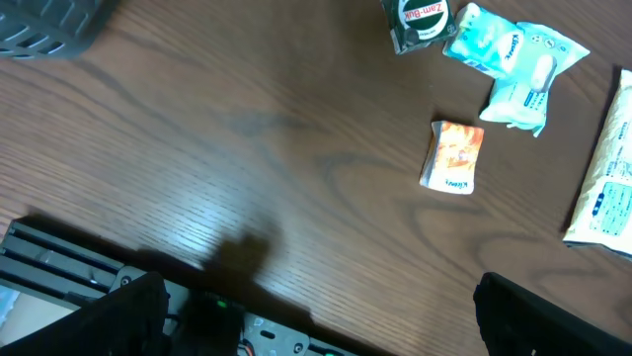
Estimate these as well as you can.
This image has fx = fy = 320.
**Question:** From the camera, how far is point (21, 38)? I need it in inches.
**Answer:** 8.8 inches

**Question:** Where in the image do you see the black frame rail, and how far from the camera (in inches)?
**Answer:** (59, 267), 11.8 inches

